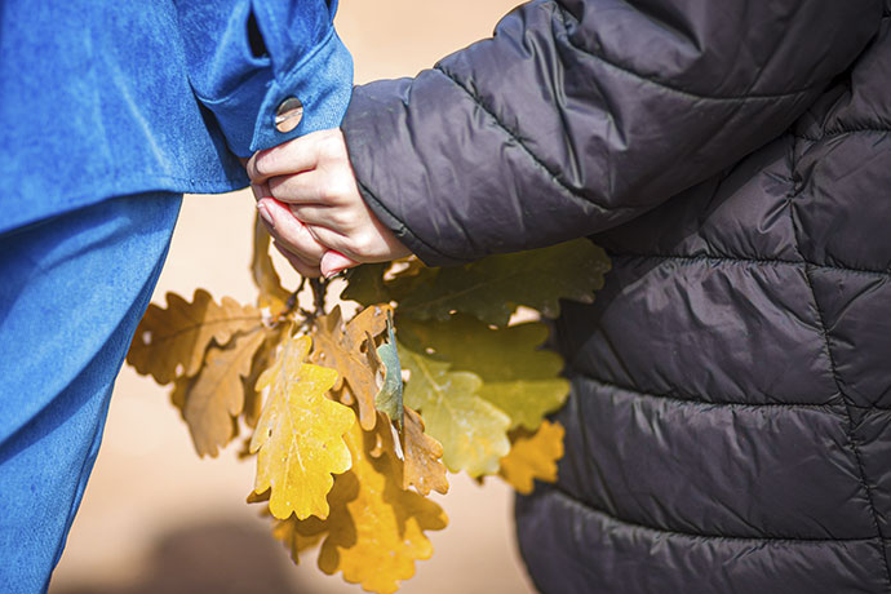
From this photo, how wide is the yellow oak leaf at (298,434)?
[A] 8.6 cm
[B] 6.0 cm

[B] 6.0 cm

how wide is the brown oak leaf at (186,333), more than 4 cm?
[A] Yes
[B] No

[A] Yes

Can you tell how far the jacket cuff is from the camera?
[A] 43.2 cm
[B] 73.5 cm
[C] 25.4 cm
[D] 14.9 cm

[B] 73.5 cm

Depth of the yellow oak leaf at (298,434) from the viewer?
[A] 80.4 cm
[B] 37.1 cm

[A] 80.4 cm

